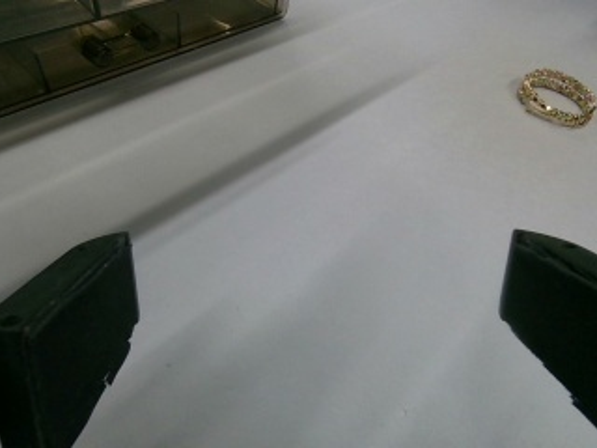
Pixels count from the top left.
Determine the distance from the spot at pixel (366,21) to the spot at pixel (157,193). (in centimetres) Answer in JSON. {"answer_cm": 20.3}
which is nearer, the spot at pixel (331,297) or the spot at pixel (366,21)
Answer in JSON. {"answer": "spot at pixel (331,297)"}
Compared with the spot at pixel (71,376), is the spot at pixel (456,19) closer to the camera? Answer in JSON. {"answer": false}
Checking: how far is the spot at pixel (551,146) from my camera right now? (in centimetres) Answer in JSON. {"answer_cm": 22.3}
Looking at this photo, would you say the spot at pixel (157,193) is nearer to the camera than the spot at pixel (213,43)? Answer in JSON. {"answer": true}
